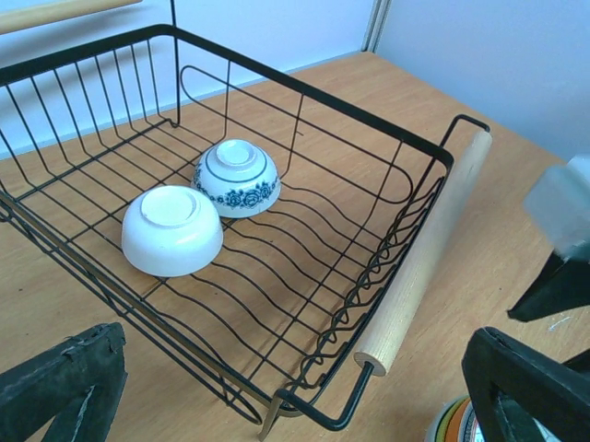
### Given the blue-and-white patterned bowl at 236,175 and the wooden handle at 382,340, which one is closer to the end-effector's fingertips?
the wooden handle

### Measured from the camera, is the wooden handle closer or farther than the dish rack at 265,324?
closer

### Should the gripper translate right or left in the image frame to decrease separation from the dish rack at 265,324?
left

